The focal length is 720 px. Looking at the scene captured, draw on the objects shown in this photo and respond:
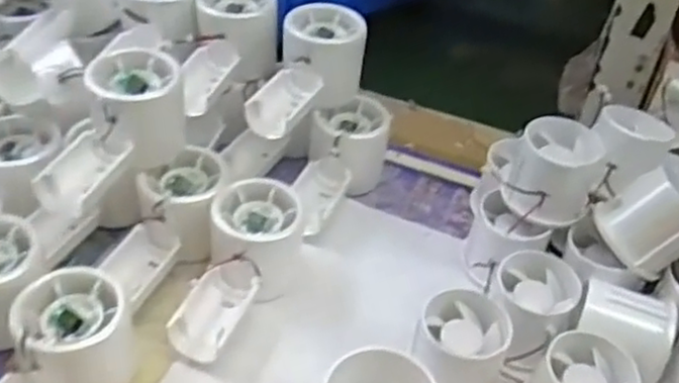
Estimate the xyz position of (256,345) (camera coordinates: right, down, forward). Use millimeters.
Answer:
(-50, 92, 435)

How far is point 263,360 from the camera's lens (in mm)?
429

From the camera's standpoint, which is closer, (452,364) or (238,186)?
(452,364)

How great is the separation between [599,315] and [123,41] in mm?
380

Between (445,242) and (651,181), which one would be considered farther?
(445,242)

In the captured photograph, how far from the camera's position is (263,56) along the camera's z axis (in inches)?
21.56

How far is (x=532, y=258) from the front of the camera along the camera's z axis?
450 mm

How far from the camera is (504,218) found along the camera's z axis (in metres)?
0.48

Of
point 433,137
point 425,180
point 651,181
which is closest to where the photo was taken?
point 651,181

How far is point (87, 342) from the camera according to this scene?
379 mm

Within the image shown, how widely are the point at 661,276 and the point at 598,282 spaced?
0.171 ft

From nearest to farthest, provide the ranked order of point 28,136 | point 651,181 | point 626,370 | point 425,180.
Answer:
point 626,370, point 651,181, point 28,136, point 425,180

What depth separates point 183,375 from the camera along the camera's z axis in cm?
41.5

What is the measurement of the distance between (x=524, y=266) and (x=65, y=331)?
0.888 feet

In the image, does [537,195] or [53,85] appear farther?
[53,85]

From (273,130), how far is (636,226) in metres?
0.24

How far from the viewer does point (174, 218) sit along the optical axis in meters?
0.46

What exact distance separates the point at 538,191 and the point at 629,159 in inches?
2.67

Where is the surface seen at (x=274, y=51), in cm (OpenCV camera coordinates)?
(-5.0, -10.8, 55.1)

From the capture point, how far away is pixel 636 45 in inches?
20.11

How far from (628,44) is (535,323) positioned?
0.23 metres

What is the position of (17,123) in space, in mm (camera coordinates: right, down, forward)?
(-220, -46, 497)

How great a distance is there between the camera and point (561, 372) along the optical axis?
0.40 metres
